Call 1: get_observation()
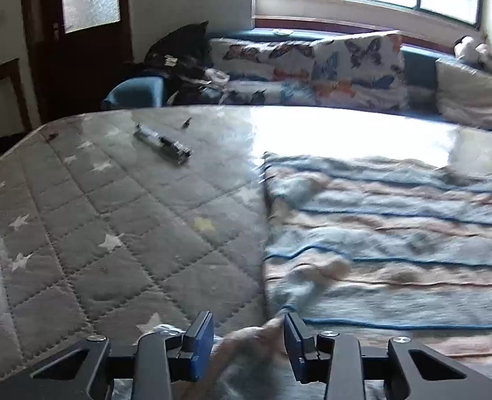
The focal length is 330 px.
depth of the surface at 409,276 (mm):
218
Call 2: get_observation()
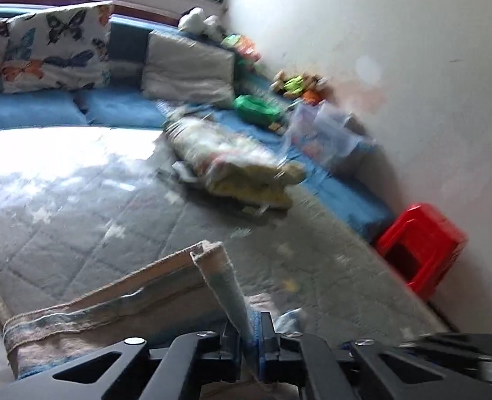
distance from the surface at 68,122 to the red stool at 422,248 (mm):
1541
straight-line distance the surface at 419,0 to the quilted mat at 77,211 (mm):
2010
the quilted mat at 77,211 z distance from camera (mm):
300
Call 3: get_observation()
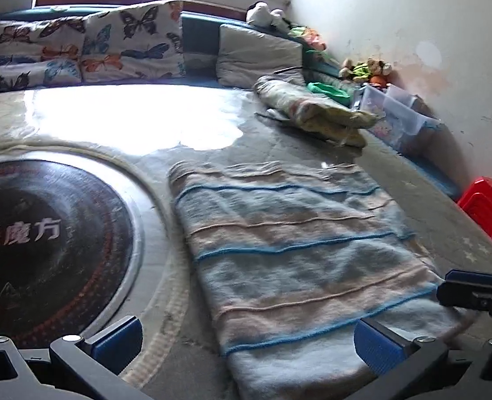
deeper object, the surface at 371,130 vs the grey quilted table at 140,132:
surface at 371,130
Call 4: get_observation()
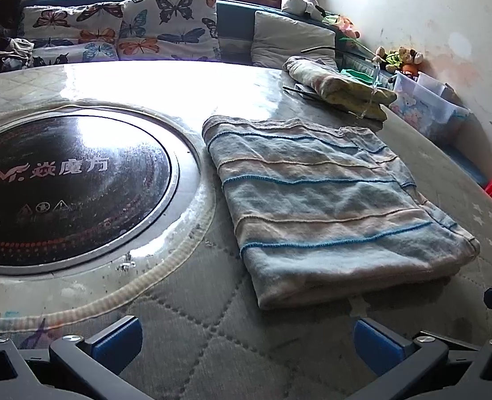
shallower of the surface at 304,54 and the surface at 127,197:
surface at 127,197
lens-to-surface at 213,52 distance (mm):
1822
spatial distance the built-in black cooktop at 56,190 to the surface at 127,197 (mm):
65
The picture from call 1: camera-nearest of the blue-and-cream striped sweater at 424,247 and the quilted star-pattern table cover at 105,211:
blue-and-cream striped sweater
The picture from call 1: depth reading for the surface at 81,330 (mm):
180
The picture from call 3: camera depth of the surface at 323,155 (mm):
464
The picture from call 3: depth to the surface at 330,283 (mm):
216
